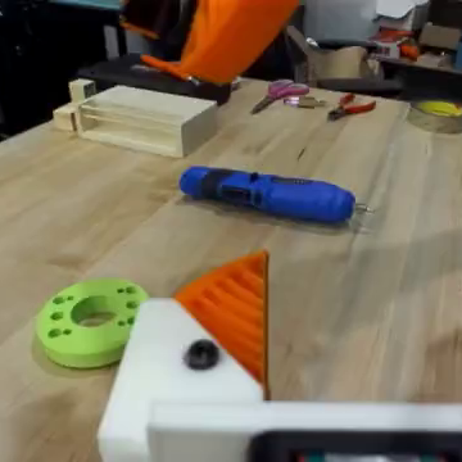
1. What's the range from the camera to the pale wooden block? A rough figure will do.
I'd say 68 centimeters.
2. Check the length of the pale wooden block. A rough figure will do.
Somewhere around 21 centimeters.
